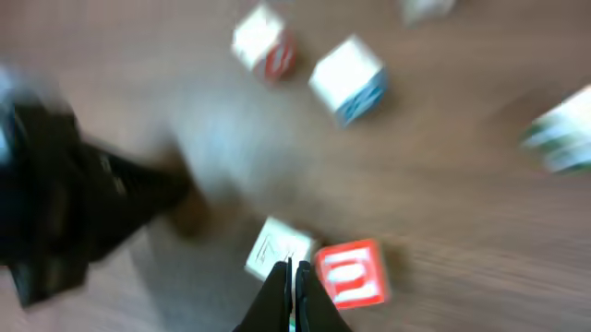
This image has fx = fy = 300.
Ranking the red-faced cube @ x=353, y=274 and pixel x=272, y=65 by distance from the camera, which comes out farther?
pixel x=272, y=65

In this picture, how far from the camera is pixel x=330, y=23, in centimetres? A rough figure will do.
22 centimetres

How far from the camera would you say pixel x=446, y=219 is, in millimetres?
166 millimetres

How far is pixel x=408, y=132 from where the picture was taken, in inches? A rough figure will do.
7 inches

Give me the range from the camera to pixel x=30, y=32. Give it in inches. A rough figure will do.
14 inches

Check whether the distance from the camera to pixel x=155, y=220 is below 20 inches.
yep

